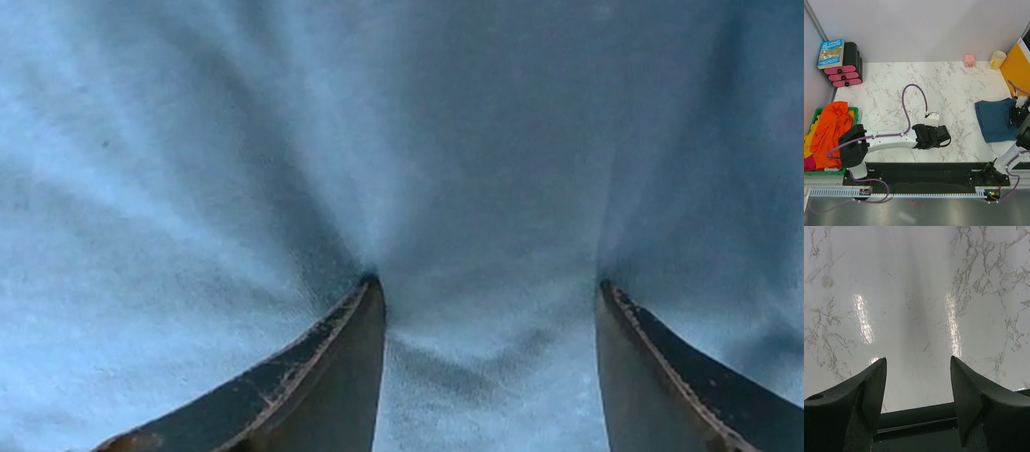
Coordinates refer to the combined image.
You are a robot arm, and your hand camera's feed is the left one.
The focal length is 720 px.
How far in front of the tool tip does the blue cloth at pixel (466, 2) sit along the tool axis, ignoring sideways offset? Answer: 0.032 m more.
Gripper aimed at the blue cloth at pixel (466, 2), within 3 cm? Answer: No.
